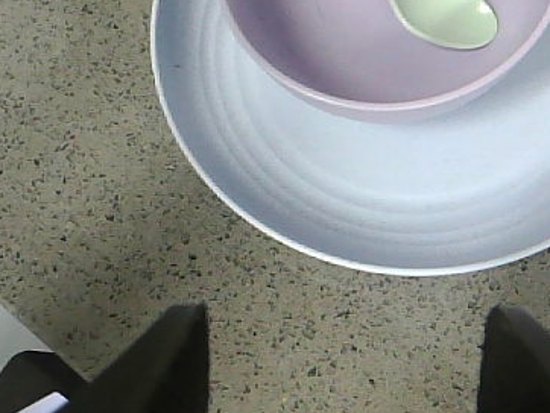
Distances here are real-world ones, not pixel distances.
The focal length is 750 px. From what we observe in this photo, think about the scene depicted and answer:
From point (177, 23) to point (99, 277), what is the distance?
114 mm

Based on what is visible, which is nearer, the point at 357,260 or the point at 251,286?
the point at 357,260

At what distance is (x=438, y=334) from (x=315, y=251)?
0.06 meters

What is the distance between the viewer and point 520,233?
0.931 ft

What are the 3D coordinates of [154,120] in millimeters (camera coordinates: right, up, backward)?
(-54, 39, -346)

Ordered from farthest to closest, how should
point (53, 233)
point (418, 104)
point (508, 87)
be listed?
1. point (53, 233)
2. point (508, 87)
3. point (418, 104)

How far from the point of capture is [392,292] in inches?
12.08

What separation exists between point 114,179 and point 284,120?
80mm

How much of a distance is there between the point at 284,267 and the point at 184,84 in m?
0.09

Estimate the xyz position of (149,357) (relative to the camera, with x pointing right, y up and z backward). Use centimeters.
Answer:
(-1.6, -1.9, -9.9)

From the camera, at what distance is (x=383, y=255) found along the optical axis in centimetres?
28.6

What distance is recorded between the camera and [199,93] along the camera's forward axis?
12.78 inches

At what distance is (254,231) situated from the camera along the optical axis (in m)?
0.32

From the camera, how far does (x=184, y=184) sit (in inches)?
13.17

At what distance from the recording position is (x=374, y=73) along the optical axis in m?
0.33

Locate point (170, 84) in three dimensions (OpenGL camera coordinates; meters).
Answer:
(-0.043, 0.051, -0.318)

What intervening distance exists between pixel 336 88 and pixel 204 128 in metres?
0.06

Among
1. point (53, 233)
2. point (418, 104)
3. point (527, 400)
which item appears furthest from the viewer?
point (53, 233)

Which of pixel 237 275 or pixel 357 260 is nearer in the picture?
pixel 357 260

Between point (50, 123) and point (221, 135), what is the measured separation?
86mm

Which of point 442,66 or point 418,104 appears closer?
point 418,104

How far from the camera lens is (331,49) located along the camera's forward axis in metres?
0.33

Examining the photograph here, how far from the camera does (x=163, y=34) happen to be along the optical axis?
1.066ft
